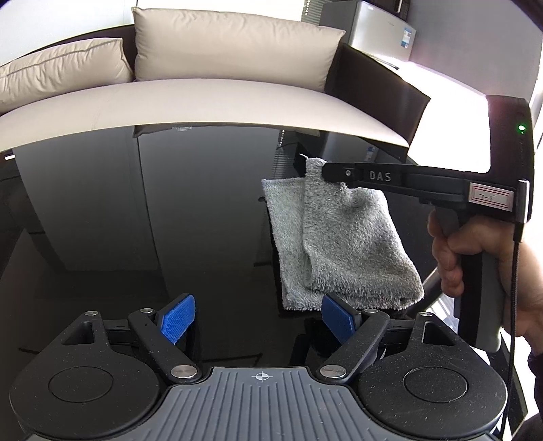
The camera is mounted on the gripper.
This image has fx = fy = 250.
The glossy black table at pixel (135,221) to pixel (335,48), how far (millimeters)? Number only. 1270
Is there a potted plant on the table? No, there is no potted plant on the table.
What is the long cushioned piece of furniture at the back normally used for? Sitting or lounging
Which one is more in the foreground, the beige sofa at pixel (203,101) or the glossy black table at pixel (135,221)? glossy black table
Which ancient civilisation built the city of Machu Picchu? The Inca
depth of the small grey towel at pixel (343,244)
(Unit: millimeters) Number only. 215
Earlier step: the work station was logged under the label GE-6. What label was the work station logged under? GE-6
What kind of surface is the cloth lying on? A glossy black tabletop
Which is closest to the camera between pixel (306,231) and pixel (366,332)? pixel (366,332)
